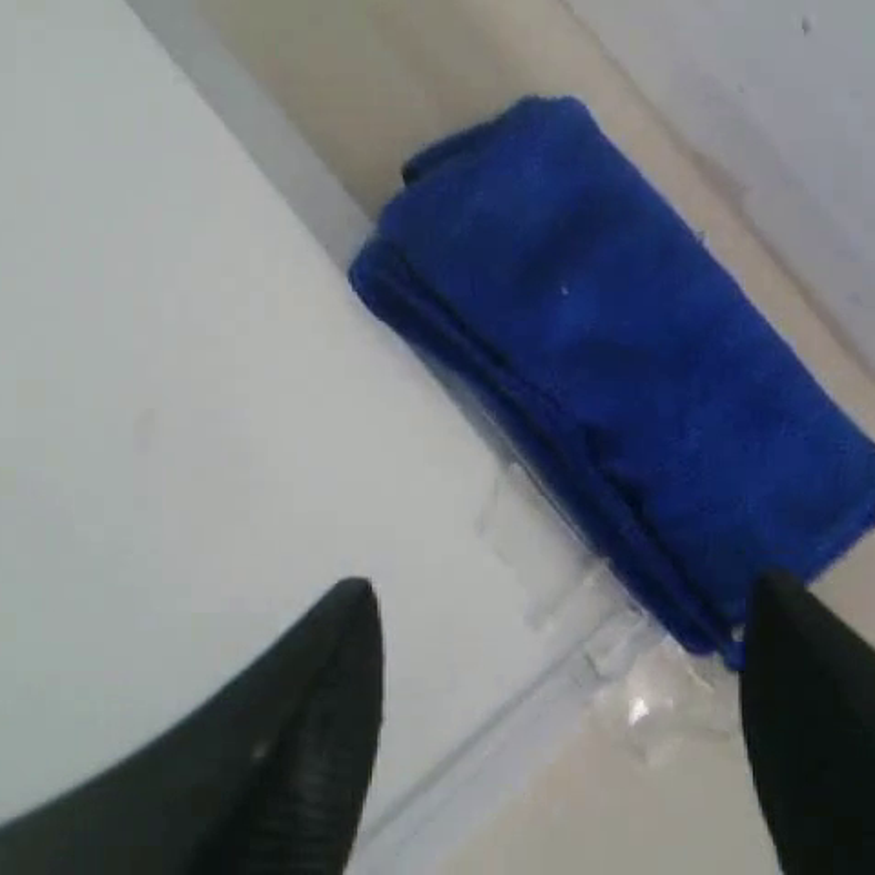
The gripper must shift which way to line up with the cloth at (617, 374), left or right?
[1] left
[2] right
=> 2
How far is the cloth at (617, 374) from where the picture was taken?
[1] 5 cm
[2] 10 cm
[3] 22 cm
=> 3
